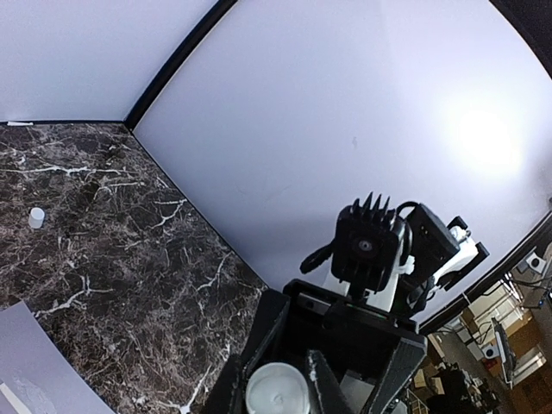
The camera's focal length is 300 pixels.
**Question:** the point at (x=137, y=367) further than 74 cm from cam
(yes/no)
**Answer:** No.

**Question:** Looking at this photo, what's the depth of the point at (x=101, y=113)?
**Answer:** Estimated at 68.2 cm.

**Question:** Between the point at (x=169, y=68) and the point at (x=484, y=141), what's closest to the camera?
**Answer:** The point at (x=484, y=141), it seems.

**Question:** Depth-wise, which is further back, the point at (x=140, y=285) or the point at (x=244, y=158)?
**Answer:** The point at (x=244, y=158) is the farther one.

